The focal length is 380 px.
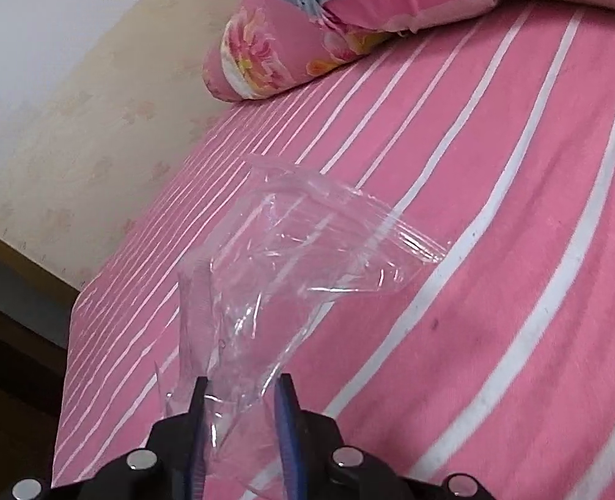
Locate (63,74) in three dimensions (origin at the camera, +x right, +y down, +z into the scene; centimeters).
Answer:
(-86.8, -70.3, 109.6)

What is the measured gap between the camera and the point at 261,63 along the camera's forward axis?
623 mm

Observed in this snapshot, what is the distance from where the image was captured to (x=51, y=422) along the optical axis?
150.1 cm

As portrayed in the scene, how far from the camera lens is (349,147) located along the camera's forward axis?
36.1cm

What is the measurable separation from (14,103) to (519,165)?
154.3 cm

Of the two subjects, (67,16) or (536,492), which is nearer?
(536,492)

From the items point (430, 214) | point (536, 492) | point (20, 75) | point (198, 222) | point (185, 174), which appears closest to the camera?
point (536, 492)

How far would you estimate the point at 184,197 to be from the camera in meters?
0.739

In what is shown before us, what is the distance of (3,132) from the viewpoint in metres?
1.030

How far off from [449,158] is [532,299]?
130 mm

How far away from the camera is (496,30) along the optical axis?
29.7 centimetres

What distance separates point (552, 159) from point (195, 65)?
1.450 metres

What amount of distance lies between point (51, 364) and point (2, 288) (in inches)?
31.67

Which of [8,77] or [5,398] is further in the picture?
[5,398]

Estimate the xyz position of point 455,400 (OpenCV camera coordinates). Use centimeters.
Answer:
(6.8, 6.3, 14.8)

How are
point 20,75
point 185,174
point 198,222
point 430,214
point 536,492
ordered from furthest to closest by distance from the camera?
point 20,75 > point 185,174 > point 198,222 > point 430,214 > point 536,492

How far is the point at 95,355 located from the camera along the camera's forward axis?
1.879 ft

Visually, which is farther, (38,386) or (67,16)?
(38,386)

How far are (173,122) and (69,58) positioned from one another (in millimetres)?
506

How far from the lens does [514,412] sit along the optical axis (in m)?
0.126

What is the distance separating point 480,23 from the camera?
325mm

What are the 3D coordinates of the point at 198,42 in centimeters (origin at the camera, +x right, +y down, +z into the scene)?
(-39.3, -85.0, 131.2)

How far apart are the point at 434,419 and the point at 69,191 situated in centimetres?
146.4
